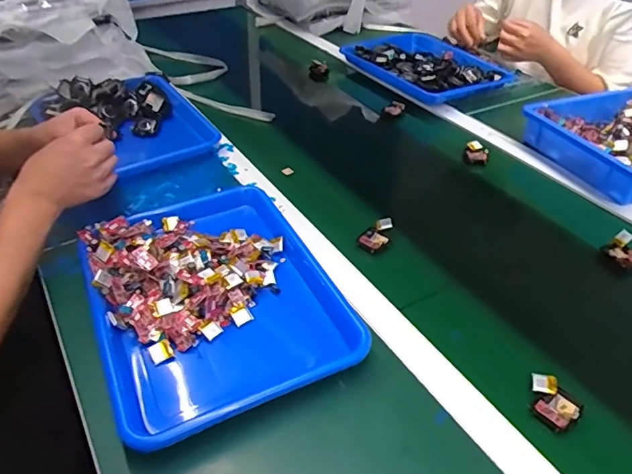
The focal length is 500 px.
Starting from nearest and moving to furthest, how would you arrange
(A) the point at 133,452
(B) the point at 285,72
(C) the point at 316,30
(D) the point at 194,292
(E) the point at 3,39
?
(A) the point at 133,452 < (D) the point at 194,292 < (E) the point at 3,39 < (C) the point at 316,30 < (B) the point at 285,72

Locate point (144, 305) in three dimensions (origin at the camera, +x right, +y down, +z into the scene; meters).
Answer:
(-0.188, 0.075, 0.551)

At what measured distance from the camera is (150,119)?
0.891 metres

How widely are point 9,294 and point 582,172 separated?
0.812 meters

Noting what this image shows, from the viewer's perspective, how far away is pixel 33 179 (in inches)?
22.95

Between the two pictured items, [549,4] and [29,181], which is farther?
[549,4]

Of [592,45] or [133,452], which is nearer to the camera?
[133,452]

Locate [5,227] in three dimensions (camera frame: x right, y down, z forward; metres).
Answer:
(-0.343, -0.011, 0.552)

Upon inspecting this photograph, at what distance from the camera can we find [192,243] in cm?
60.5

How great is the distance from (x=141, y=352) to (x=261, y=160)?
1.294 metres

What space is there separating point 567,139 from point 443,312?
16.75 inches

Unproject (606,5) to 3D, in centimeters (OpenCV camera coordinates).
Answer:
(58.4, -46.6, 100.8)

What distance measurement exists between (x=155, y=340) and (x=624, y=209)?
66.5cm

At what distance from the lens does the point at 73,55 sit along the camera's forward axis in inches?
36.05

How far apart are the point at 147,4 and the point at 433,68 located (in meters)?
1.145

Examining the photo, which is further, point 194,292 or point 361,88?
point 361,88

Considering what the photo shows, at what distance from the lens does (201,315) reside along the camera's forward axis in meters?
0.540

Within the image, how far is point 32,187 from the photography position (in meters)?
0.588

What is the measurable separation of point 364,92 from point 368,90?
0.012m

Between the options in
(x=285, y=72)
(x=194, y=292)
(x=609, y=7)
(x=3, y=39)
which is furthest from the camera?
(x=285, y=72)

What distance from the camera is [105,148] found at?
0.617m

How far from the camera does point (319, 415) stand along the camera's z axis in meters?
0.477

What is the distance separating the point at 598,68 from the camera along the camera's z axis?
3.555ft
